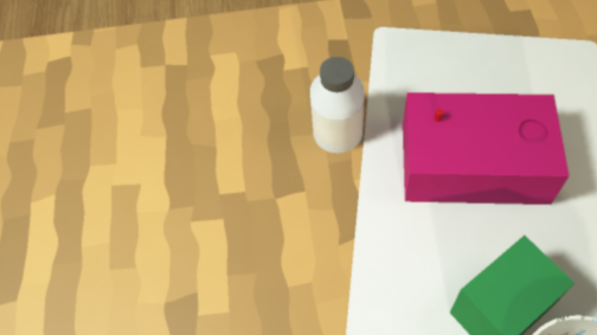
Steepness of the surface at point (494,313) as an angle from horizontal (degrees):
1
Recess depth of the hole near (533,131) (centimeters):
0.4
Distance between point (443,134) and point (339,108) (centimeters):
9.6
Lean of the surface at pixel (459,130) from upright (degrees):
90
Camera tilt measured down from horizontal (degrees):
61
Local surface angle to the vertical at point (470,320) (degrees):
0
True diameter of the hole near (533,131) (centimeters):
2.6
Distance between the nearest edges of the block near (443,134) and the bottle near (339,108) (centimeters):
4.0
